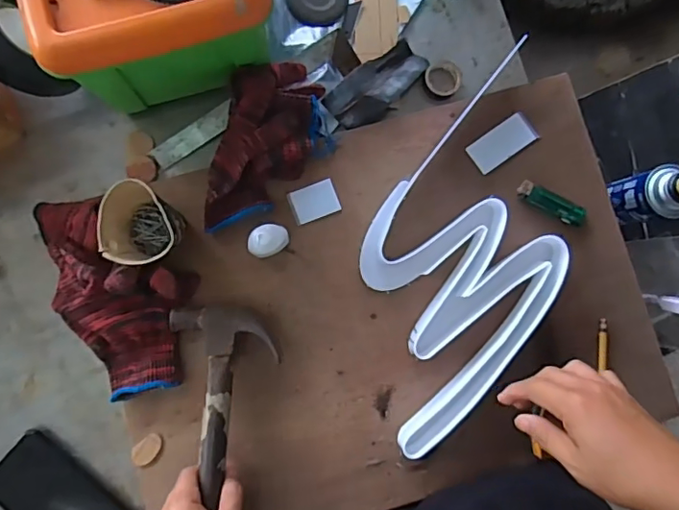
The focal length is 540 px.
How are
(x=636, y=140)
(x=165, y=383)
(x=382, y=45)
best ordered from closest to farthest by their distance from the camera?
1. (x=165, y=383)
2. (x=382, y=45)
3. (x=636, y=140)

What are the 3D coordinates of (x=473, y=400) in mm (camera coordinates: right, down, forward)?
(143, 152, 580)

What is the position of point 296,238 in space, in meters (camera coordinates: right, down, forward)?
(-0.048, -0.020, 0.613)

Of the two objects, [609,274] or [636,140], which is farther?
[636,140]

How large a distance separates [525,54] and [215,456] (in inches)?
50.07

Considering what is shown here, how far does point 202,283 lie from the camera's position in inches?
23.77

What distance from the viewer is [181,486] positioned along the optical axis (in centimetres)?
54.6

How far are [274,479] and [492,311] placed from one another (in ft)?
1.002

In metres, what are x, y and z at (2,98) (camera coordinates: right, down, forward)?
(-0.373, -0.175, 0.587)

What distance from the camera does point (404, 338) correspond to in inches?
24.04

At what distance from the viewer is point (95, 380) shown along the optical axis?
61.2 centimetres

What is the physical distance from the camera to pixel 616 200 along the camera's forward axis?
73.3 centimetres

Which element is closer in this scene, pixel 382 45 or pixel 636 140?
pixel 382 45

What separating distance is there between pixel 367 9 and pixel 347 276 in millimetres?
326

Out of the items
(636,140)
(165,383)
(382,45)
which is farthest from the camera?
(636,140)

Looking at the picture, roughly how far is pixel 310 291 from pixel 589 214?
0.334 m

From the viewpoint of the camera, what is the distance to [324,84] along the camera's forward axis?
621 mm

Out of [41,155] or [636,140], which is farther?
[636,140]

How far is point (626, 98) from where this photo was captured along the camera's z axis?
0.821 meters

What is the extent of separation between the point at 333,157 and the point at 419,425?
0.311 m

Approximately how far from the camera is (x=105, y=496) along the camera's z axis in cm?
61.3

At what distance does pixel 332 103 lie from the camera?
616mm

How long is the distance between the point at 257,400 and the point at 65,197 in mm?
325
